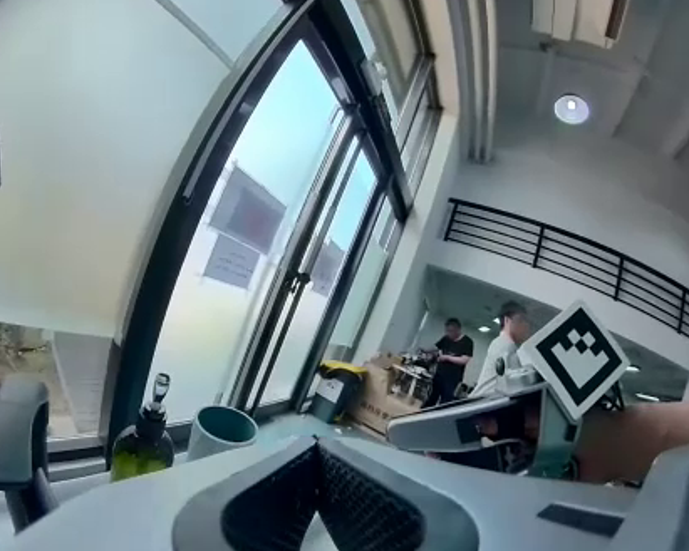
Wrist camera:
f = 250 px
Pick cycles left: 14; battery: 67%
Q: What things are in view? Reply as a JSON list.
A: ["pump bottle", "cup", "glass door", "black-and-white marker", "cardboard box", "bin", "railing", "ceiling light", "two people"]
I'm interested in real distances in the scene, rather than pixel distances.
Q: How distant is the spot at 371,79 from the spot at 374,437? Tell me briefly.
A: Looks like 3.07 metres.
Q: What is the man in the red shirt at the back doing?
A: His shirt is black; he's standing, looking down.
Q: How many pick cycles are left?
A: There are 14 pick cycles left.
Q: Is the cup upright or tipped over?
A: Upright.
Q: Give the 3D distance separating the spot at 451,156 and the round teal cup at 222,432. Tell me briefly.
A: It comes to 4.34 metres.
Q: Could you figure out which of the spot at 374,437 and the round teal cup at 222,432 is farther away? Tell me briefly.
A: The spot at 374,437, it's more distant.
